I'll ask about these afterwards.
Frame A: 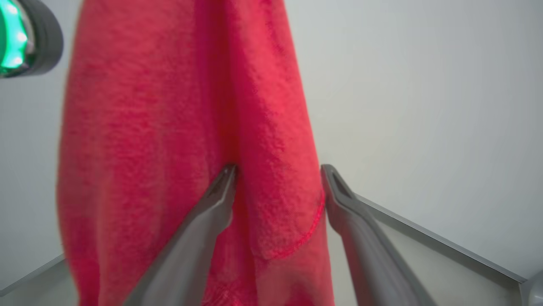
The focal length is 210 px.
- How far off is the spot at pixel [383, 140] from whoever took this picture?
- 54.7cm.
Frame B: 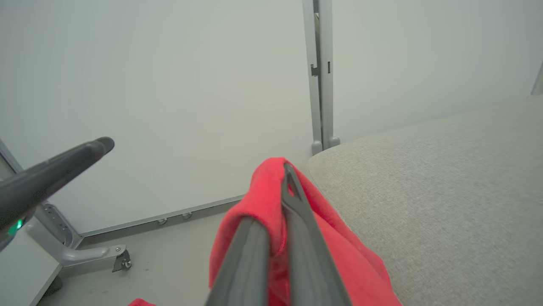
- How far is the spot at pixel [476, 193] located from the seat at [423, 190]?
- ~6.1cm
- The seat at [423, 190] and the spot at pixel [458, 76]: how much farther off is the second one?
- Around 45.3cm deeper.
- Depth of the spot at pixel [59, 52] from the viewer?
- Depth: 50.7cm.
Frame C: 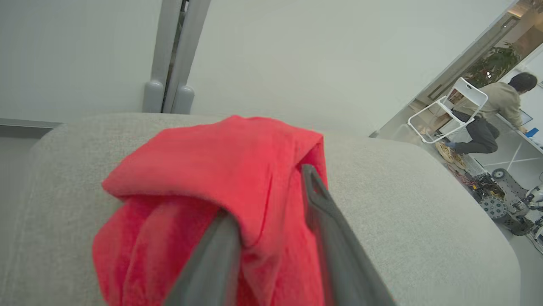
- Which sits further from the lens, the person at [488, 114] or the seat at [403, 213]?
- The person is more distant.
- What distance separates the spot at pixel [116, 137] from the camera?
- 21.8cm from the camera.
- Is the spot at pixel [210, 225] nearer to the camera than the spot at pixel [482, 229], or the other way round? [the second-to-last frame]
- Looks like the spot at pixel [482, 229].
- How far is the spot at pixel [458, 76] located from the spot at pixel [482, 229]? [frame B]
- Around 78.7cm.
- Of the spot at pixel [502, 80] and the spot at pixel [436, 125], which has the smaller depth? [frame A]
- The spot at pixel [502, 80].
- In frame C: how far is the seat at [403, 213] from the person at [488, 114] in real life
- About 296.1cm.
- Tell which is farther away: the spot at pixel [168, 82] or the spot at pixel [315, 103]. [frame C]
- The farther one is the spot at pixel [315, 103].
